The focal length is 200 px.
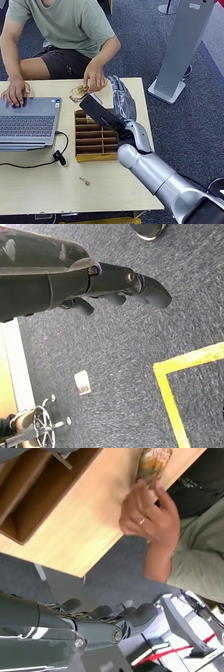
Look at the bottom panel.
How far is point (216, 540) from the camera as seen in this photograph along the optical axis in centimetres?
66.1

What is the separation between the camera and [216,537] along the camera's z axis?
66.4cm

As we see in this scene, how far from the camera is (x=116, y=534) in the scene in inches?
20.41

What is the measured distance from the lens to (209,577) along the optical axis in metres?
0.588
